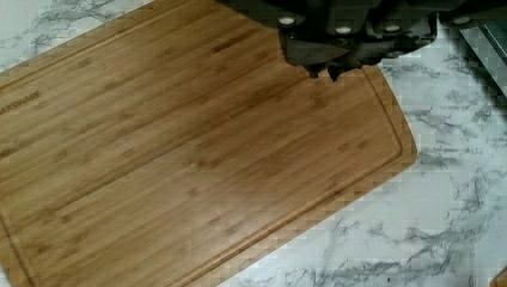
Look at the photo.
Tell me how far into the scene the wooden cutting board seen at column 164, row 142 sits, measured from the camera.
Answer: 37.5 cm
